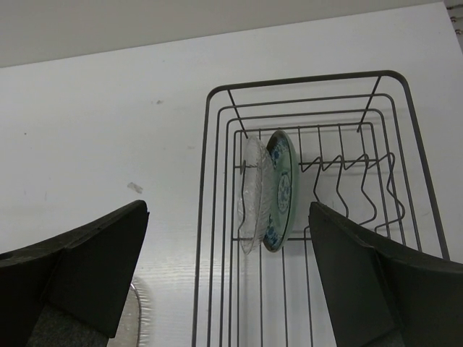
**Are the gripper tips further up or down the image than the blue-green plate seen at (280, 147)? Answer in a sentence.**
The gripper tips are further down in the image.

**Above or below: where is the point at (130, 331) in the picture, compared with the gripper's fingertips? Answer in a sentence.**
The point at (130, 331) appears below the gripper's fingertips in the picture.

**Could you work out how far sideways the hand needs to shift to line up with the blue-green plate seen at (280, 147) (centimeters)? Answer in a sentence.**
The lateral move that lines the hand up with the blue-green plate seen at (280, 147) is 5.5 cm right.

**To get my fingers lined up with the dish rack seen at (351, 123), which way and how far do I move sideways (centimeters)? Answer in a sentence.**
Taken left-right from the claw, the dish rack seen at (351, 123) is located 18.1 cm right.

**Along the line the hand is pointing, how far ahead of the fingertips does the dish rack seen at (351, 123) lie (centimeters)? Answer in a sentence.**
Depth-wise, along the approach, the dish rack seen at (351, 123) lies in front of the fingers by 26.1 cm.

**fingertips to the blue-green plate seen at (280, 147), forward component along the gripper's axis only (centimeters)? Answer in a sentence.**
The approach-axis offset between the TCP and the blue-green plate seen at (280, 147) is 15.8 cm.

